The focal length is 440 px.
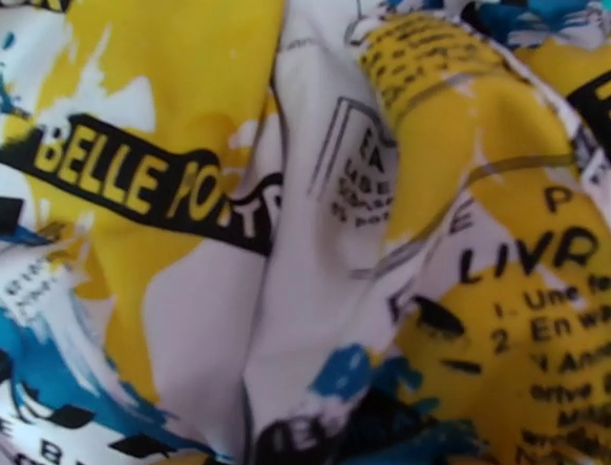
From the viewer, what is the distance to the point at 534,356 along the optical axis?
0.227 feet

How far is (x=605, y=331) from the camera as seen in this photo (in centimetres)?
6.0

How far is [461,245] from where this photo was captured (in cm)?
7.3

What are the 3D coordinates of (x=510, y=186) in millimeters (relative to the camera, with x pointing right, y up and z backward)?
(35, 8, -69)

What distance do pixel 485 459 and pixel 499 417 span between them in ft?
0.040

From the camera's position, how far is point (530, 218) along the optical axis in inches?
2.68

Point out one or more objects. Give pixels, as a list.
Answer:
- printed cloth (208, 246)

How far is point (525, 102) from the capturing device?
65 mm

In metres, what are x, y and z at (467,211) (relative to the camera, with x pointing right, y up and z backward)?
(0.028, 0.004, -0.072)

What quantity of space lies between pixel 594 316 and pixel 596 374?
1.0cm

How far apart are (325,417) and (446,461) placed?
3.4cm

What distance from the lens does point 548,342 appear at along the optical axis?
67 millimetres

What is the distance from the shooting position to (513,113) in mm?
66

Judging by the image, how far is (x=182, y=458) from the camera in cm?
8.2
